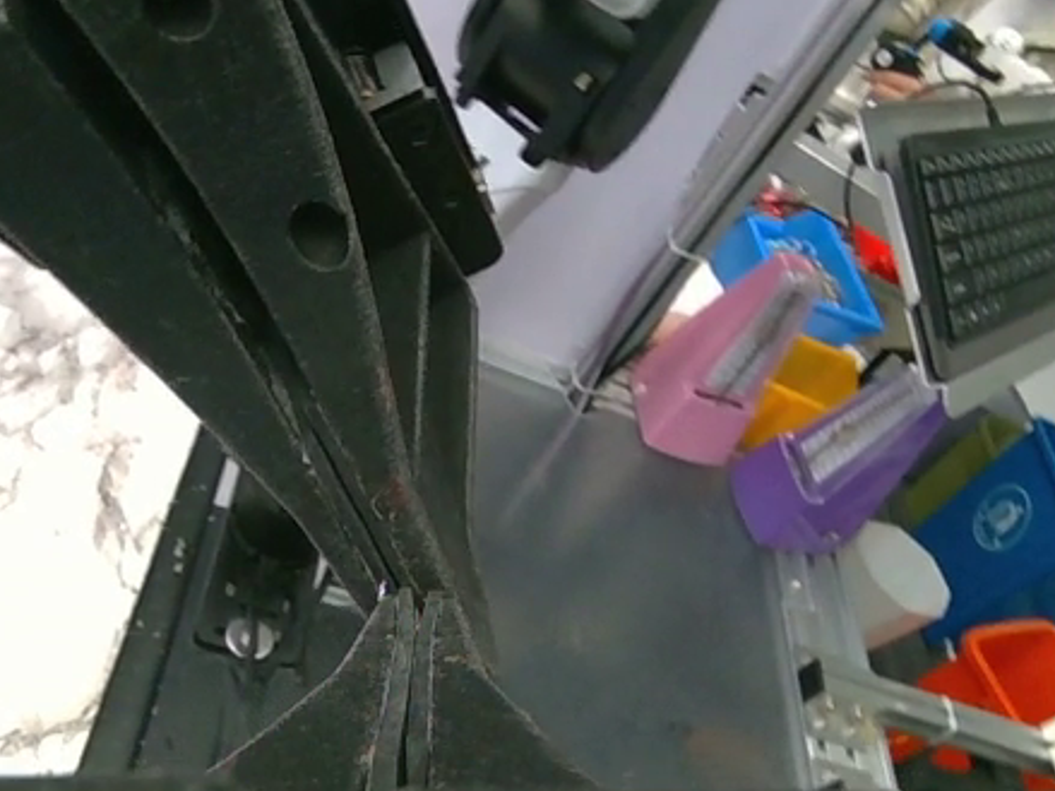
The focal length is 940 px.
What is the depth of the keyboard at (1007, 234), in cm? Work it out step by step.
Actual size ≈ 12.8 cm
Edges: (990, 127), (1021, 315)
Size in the image = sqrt((1021 - 990)^2 + (315 - 127)^2) = 191 px
Depth = focal length * actual size / size in the image = 940 * 12.8 / 191 = 63.0 cm
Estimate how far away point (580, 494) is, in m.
0.825
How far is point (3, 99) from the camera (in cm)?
10.7
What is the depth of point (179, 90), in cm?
11.0
